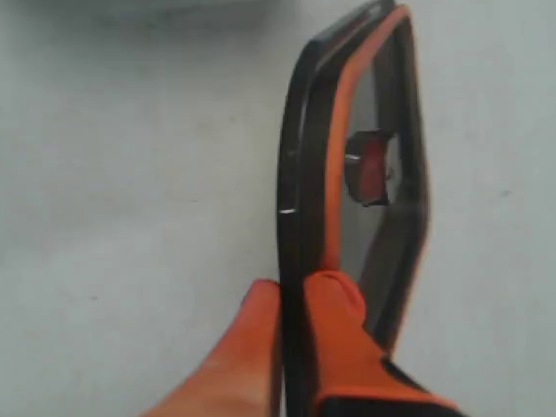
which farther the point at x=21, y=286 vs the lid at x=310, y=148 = the point at x=21, y=286
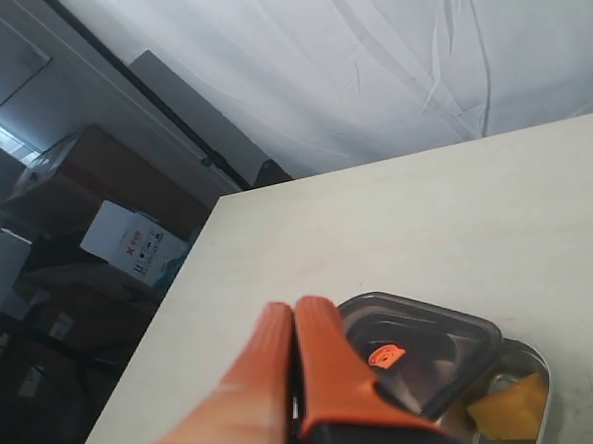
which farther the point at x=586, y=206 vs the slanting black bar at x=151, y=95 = the slanting black bar at x=151, y=95
